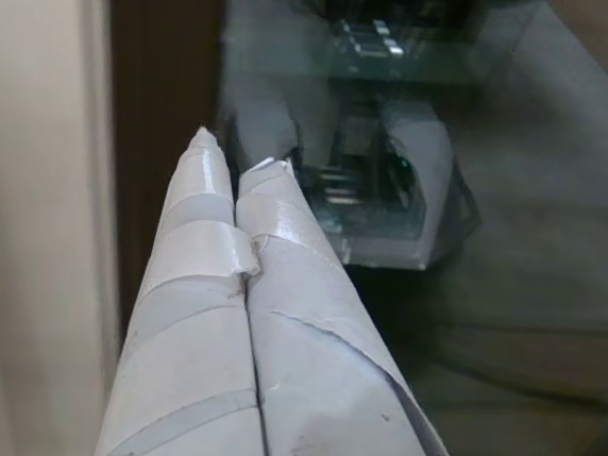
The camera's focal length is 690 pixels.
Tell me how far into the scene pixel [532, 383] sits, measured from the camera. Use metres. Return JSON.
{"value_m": 0.985}
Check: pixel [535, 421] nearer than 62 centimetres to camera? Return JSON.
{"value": false}
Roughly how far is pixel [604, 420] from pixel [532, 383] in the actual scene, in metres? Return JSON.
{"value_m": 0.148}
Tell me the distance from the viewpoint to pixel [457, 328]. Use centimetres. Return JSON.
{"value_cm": 89.6}
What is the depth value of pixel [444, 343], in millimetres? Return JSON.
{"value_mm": 909}
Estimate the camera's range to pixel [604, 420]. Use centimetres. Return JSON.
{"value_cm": 105.2}
